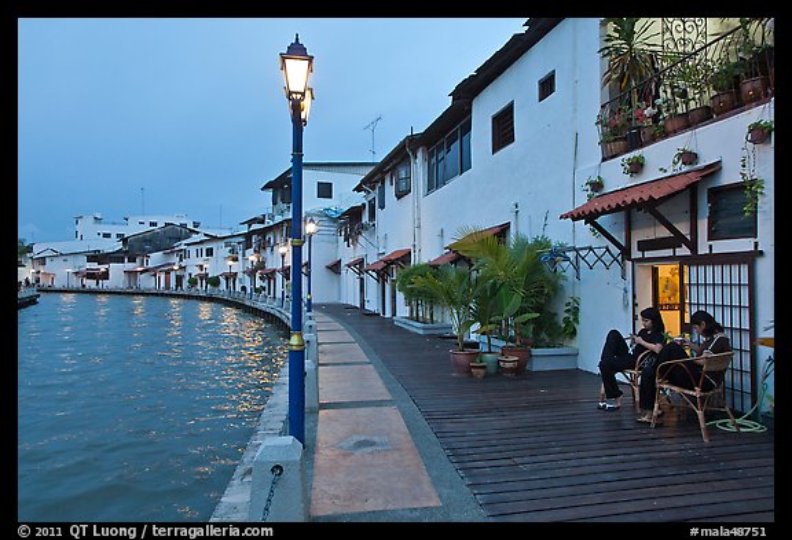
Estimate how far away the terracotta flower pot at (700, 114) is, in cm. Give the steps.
Edges: (688, 119), (712, 111)
Real size ≈ 33.5 cm
Size in pixels = √((712 - 688)² + (119 - 111)²) = 25 px
Focal length ≈ 500 px
Depth = focal length × real size / size in pixels = 500 × 33.5 / 25 = 670.0 cm
